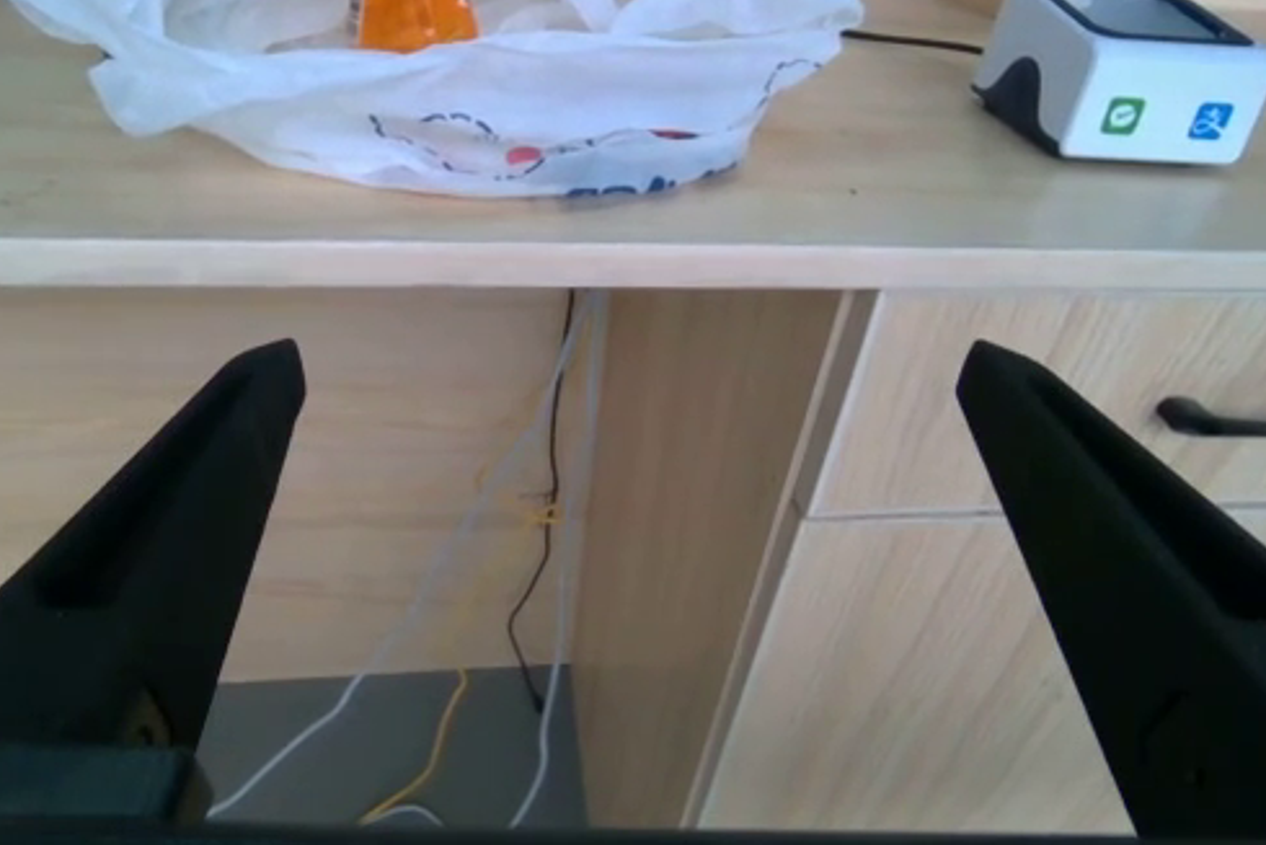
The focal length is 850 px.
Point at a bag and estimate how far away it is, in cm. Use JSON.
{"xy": [448, 76], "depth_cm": 30.9}
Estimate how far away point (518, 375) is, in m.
0.91
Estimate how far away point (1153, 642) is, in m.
0.09
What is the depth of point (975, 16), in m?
0.65
